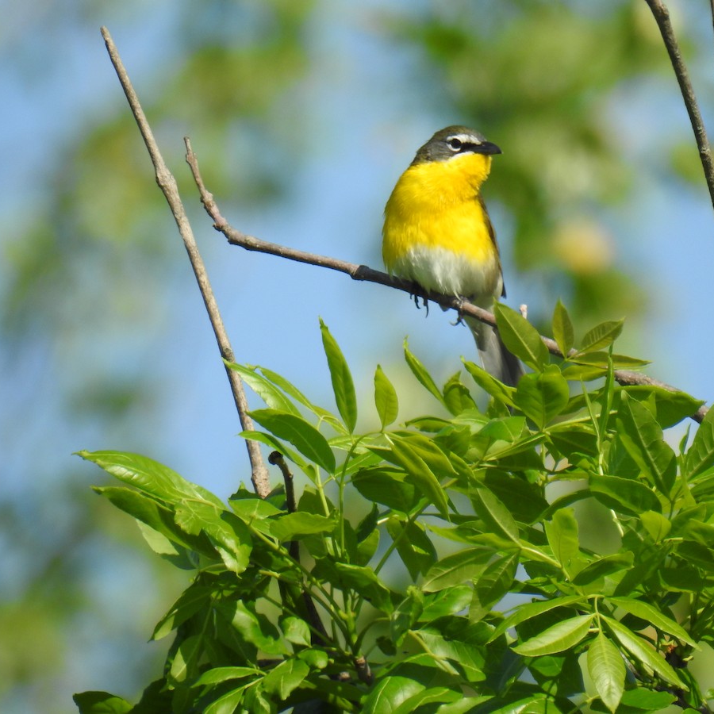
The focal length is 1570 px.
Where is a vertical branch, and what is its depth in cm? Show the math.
Pixel: (196, 262)
Opposite edges: (105, 30), (269, 491)
Apparent size = √((269 - 105)² + (491 - 30)²) = 489 px
Actual size ≈ 28.0 cm
Depth = focal length × actual size / apparent size = 1570 × 28.0 / 489 = 89.9 cm
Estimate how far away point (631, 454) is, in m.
0.715
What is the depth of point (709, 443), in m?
0.728
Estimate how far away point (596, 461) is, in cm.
74.8
